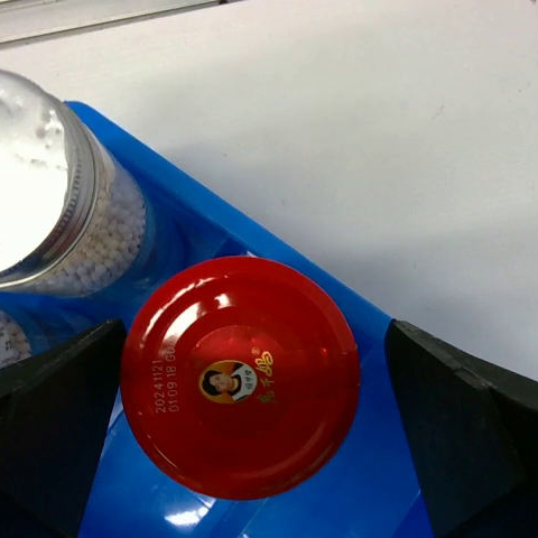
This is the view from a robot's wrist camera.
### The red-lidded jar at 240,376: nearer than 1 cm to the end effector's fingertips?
no

